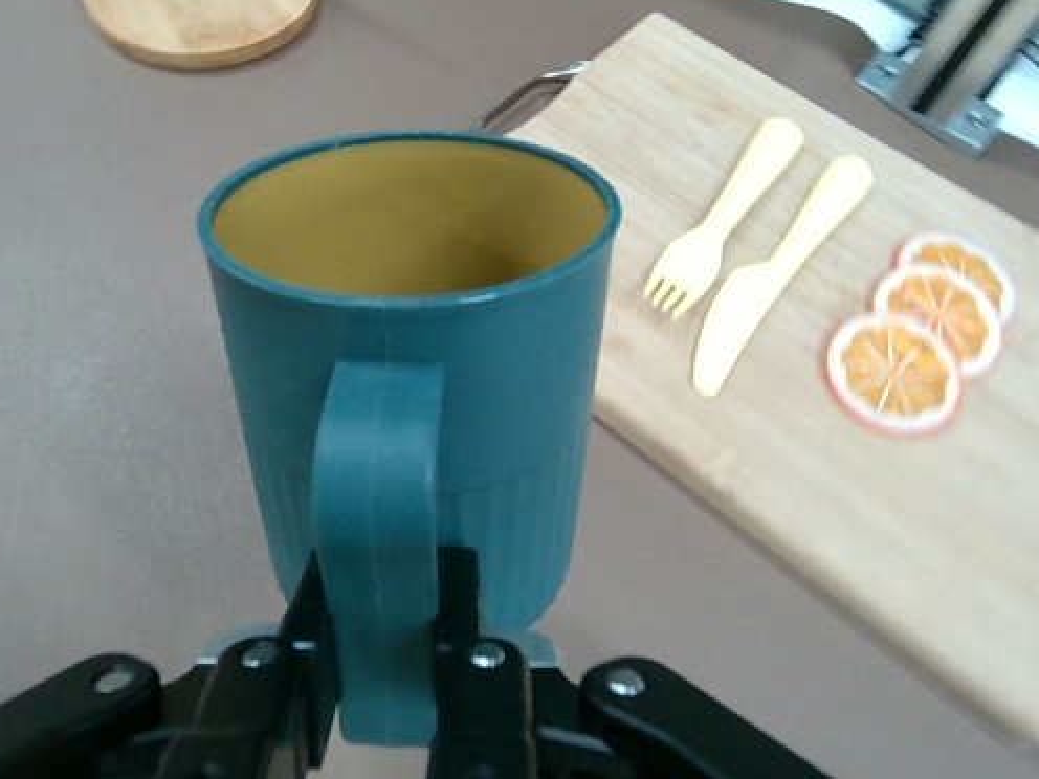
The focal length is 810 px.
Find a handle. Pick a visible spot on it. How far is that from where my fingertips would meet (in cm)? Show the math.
Where the fingertips would meet: pixel (391, 627), depth ≈ 16.4 cm
Handle: pixel (373, 480), depth ≈ 11.8 cm
Forward = object depth - fingertip depth = 11.8 - 16.4 = -4.6 cm
Right of the fingertips ≈ 0.0 cm
Down from the fingertips ≈ -3.9 cm
Straight-line distance = √(forward² + right² + down²) = √((-4.6)² + 0.0² + (-3.9)²) = 6.0 cm
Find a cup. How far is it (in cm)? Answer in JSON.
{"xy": [409, 281], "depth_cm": 19.5}
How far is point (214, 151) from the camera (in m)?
0.428
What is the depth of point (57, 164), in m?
0.416
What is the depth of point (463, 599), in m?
0.139
